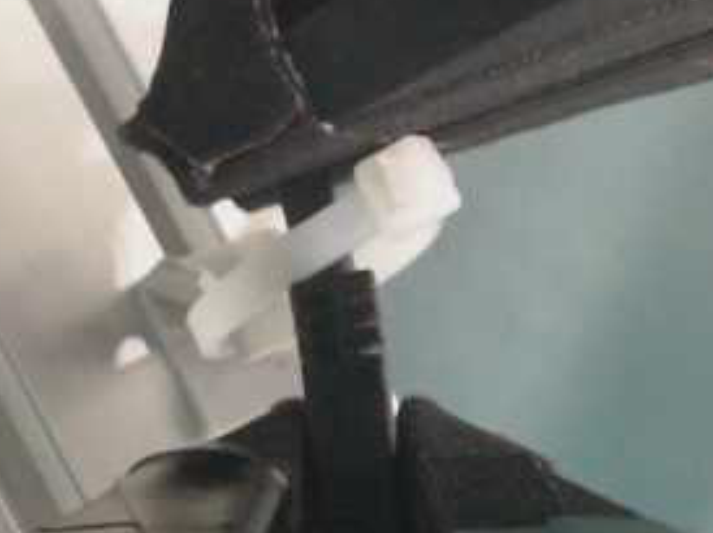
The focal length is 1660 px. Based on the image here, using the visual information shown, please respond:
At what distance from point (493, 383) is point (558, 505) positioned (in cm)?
12.3

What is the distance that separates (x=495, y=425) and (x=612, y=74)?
0.10m

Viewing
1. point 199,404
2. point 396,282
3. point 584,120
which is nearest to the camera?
point 199,404

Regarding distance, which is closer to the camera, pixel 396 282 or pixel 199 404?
pixel 199 404

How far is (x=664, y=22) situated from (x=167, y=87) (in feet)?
0.16

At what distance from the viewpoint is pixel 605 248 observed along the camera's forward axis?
0.25m

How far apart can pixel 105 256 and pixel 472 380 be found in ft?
0.22

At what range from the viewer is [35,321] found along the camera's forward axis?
0.567ft

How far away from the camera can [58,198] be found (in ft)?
0.58

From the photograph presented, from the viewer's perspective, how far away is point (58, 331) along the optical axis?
6.83 inches

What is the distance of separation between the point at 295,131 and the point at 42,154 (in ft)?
0.16

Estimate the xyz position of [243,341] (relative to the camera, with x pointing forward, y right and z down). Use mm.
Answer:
(173, -12, 8)

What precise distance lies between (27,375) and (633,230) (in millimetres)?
111

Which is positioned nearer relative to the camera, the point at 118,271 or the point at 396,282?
the point at 118,271

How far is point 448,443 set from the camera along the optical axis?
13.2cm

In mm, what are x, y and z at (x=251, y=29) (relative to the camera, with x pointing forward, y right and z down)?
(138, -9, -20)

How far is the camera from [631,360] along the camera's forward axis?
0.24m

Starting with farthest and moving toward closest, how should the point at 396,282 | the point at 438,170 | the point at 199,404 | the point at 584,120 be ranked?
the point at 584,120
the point at 396,282
the point at 199,404
the point at 438,170

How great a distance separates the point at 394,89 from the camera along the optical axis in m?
0.13

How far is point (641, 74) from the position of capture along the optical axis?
0.449ft

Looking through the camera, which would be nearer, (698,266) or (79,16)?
(79,16)

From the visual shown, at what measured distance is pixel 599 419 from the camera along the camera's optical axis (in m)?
0.24

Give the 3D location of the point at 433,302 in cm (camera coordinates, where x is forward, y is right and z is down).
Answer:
(22.9, 1.1, 0.5)
